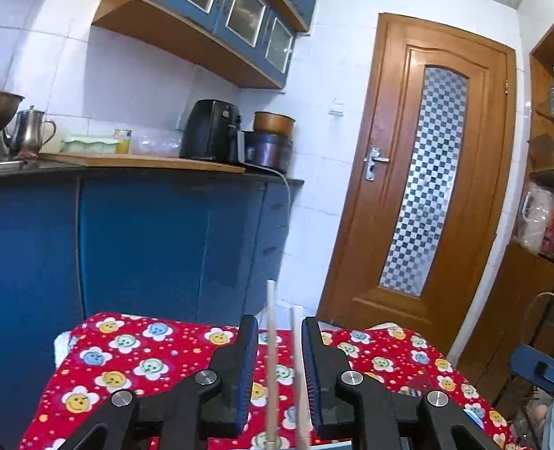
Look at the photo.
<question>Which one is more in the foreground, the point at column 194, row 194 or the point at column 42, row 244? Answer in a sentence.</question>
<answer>Of the point at column 42, row 244 and the point at column 194, row 194, the one nearer the lens is the point at column 42, row 244.</answer>
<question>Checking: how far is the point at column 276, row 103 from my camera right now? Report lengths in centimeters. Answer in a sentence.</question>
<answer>The estimated depth of the point at column 276, row 103 from the camera is 157.6 cm.</answer>
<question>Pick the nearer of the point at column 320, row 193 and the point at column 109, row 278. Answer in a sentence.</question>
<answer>Depth-wise, of the point at column 320, row 193 and the point at column 109, row 278, the nearer is the point at column 109, row 278.</answer>
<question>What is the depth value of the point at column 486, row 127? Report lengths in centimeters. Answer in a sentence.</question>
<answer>The camera is separated from the point at column 486, row 127 by 111.3 cm.</answer>
